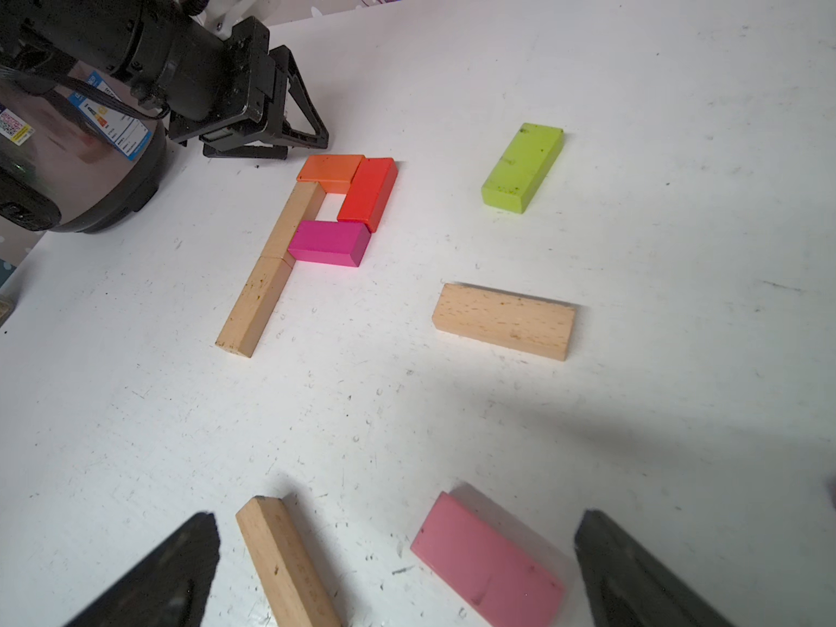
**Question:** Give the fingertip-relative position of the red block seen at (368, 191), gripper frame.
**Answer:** left 26 mm, up 45 mm, forward 236 mm

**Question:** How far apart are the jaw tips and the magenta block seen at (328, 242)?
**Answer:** around 217 mm

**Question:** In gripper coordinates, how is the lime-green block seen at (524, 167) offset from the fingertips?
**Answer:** right 82 mm, up 65 mm, forward 200 mm

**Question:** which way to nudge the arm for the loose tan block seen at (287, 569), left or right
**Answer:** left

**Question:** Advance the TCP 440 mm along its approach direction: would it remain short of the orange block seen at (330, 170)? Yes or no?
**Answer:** no

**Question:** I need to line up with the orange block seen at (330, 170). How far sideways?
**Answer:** left 60 mm

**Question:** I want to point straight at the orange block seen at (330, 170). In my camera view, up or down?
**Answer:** up

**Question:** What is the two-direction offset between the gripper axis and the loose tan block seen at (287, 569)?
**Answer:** left 53 mm, down 89 mm

